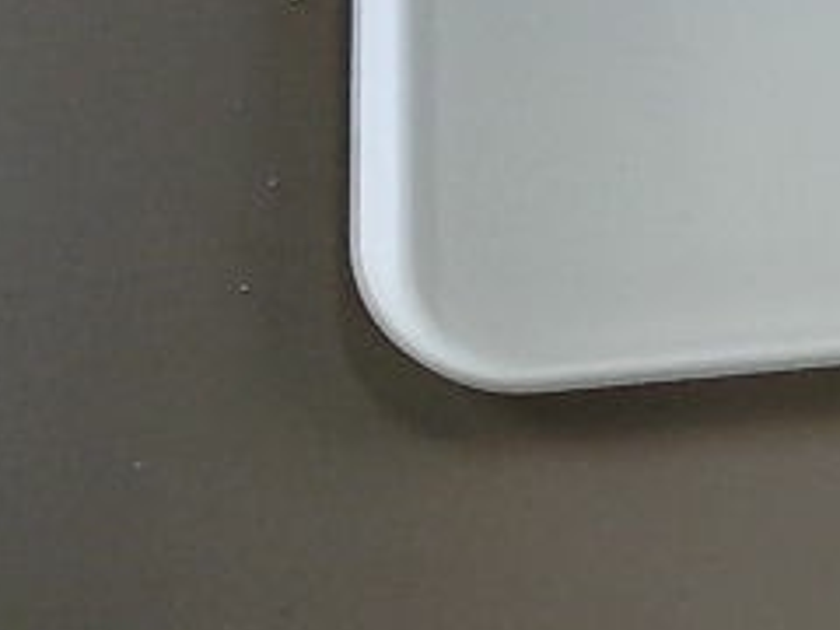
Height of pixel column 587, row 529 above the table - 0 cm
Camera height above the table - 30 cm
